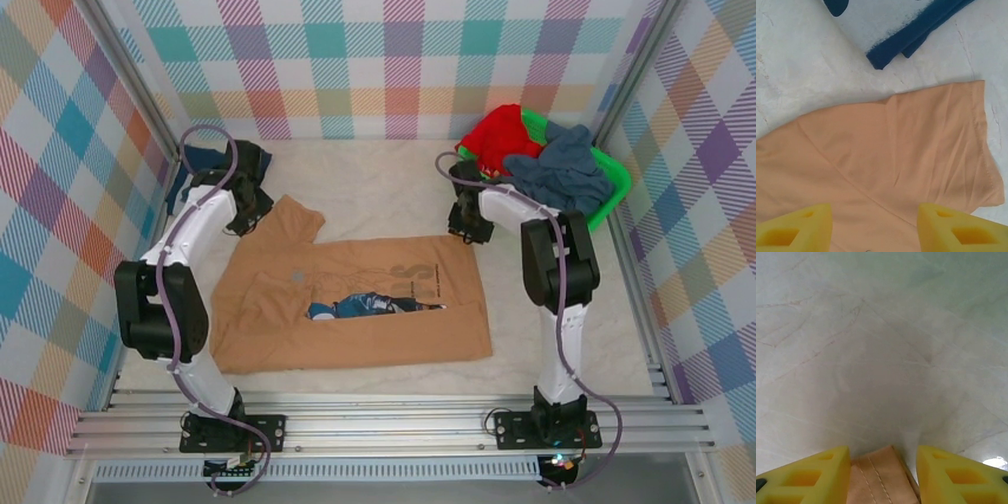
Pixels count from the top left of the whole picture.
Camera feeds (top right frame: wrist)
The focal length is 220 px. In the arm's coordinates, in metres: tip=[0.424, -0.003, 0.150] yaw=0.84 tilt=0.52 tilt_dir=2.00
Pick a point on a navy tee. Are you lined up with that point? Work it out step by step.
Navy tee: pixel (921, 28)
Spot straight below the gripper: (844, 169)
Gap right in the picture ~ 0.065 m
Gap up in the picture ~ 0.128 m
Picture right, in the arm's axes = (cos(yaw), sin(yaw)) = (cos(0.84), sin(0.84)) = (0.667, 0.745)
Picture up, in the arm's axes = (-sin(yaw), cos(yaw)) = (-0.745, 0.667)
Move = gap right * picture right + gap up * picture up = 0.065 * (0.667, 0.745) + 0.128 * (-0.745, 0.667) = (-0.052, 0.134) m
New position = tip + move = (0.424, -0.003) + (-0.052, 0.134) = (0.372, 0.131) m
Distance to move = sqrt((-0.052)**2 + 0.134**2) = 0.144 m
Lined up (within 0.02 m)? 0.144 >= 0.02, so no
